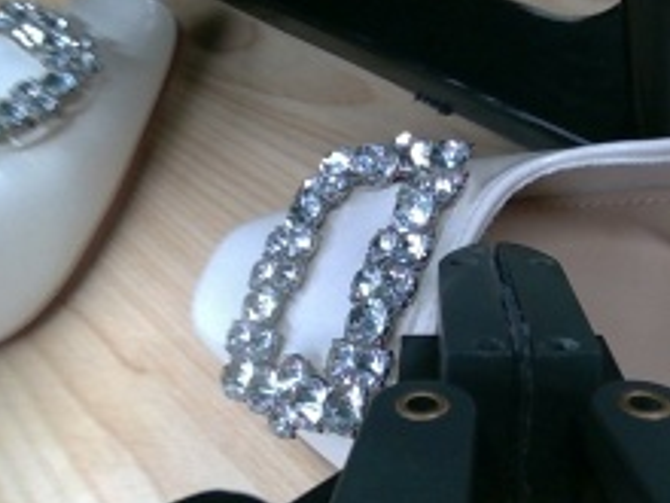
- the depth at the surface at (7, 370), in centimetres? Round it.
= 20
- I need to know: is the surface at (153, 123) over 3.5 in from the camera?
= yes
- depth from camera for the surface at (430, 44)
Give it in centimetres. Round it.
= 17
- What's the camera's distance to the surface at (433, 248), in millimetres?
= 130
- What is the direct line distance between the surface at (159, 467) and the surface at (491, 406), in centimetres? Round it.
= 11
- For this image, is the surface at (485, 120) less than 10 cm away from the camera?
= no
